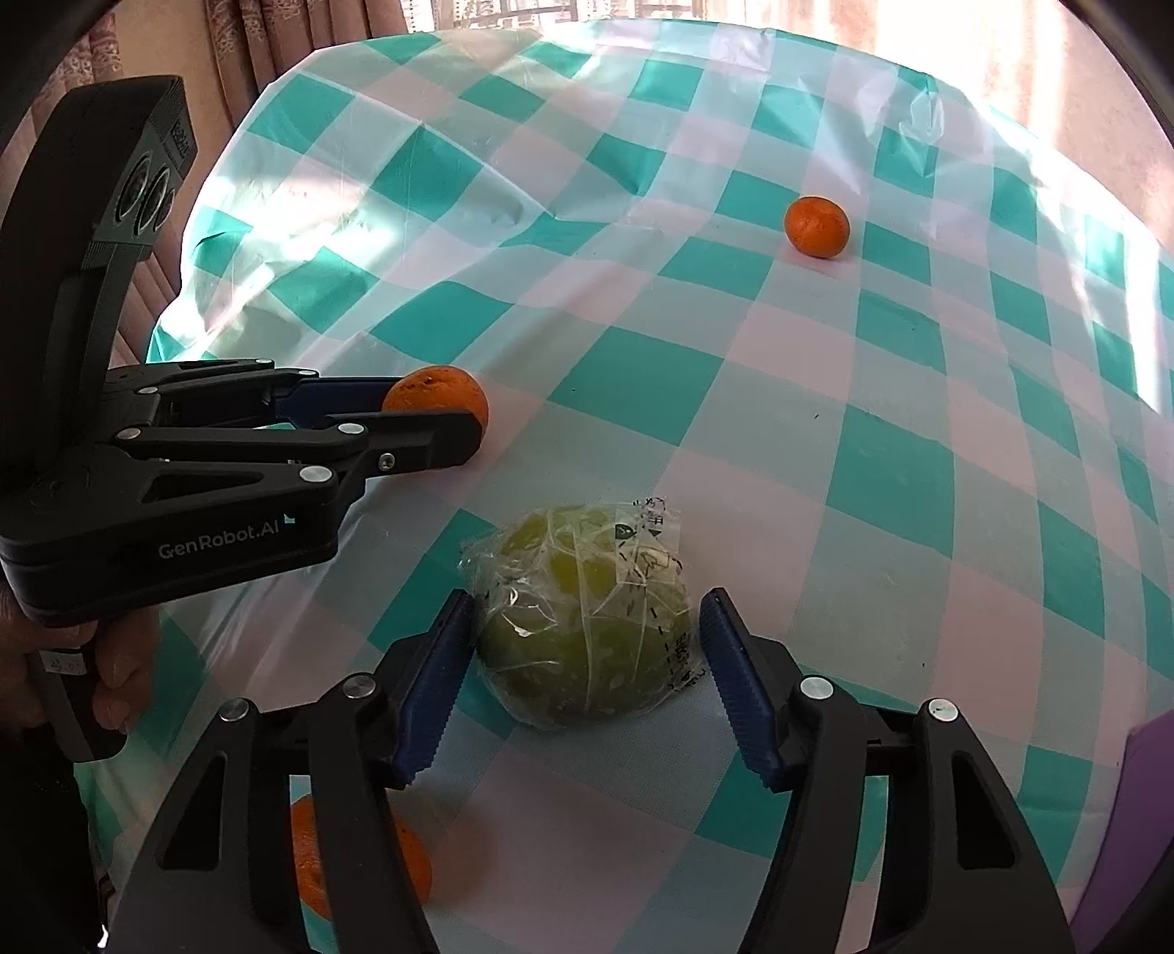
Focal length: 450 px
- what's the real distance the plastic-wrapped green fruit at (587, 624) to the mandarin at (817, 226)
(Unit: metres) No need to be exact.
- roughly 0.27 meters
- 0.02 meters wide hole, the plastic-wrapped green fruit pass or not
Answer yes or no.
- no
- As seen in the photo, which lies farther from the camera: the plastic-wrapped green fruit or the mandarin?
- the mandarin
